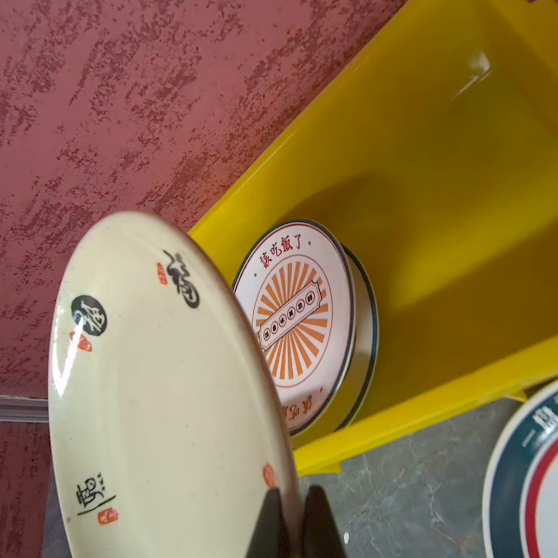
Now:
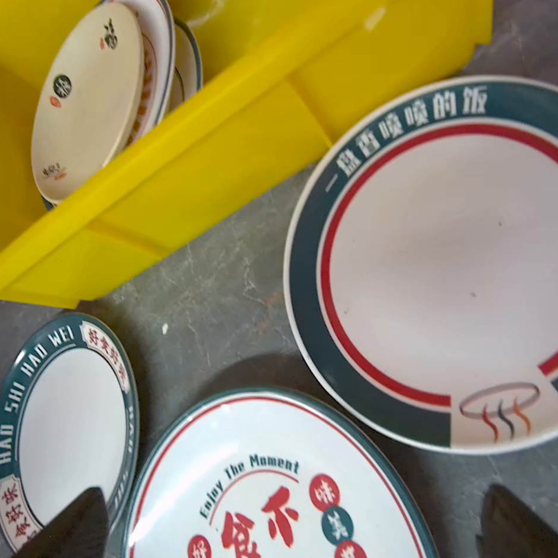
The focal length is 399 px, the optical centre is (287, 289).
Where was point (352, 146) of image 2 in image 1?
[550, 403]
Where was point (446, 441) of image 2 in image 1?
out of view
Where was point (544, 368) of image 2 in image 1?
out of view
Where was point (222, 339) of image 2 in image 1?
out of view
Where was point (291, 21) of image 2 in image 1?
[507, 363]
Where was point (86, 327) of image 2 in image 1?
hidden
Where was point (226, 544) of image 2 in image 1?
out of view
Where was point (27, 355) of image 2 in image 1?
hidden
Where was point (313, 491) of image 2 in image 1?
out of view
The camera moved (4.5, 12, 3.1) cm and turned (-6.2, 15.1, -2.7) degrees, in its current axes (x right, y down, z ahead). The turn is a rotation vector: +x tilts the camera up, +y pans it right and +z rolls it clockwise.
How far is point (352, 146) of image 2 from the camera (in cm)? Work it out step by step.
Same point in image 1: (550, 403)
Lens distortion: small, but non-square pixels can throw off triangulation
Depth by eye ≈ 23.6 cm
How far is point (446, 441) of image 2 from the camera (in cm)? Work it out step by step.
Same point in image 1: out of view, so can't triangulate
Depth by eye ≈ 18.4 cm
